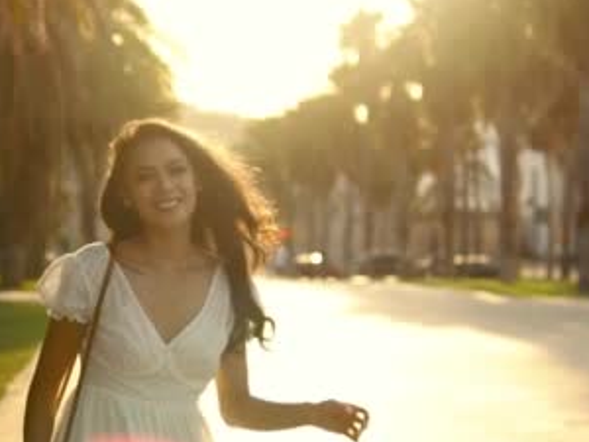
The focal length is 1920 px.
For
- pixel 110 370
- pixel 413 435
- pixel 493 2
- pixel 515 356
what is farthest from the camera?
pixel 493 2

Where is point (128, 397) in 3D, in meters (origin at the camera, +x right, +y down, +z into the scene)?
(-0.41, 0.44, 4.79)

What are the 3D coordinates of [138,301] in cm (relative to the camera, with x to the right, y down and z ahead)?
(-39, 20, 485)

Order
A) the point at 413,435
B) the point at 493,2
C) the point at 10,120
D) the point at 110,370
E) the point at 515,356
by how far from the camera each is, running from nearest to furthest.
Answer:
the point at 110,370, the point at 413,435, the point at 10,120, the point at 515,356, the point at 493,2

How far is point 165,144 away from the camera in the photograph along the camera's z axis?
16.5 ft

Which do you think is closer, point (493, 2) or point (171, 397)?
point (171, 397)

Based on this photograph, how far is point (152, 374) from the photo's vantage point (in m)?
4.78

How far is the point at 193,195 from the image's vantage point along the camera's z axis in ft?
16.5

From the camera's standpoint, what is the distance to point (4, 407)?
52.4 feet

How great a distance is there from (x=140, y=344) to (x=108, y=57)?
4074 centimetres

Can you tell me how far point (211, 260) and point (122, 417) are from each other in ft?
1.84

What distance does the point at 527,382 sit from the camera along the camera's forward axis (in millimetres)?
19837

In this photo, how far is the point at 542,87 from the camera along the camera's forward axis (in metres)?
64.6

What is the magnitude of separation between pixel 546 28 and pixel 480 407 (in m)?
36.3

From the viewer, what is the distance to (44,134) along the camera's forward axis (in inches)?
1078

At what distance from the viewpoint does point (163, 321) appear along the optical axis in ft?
16.0

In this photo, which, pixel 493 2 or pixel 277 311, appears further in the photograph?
pixel 493 2

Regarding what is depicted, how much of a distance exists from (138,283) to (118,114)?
41.0 meters

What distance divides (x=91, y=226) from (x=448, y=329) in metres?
29.6

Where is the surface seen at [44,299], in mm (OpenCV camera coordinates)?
(-647, 203, 4949)

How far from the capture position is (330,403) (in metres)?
5.04

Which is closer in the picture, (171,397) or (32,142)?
(171,397)

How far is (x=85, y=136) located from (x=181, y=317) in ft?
139
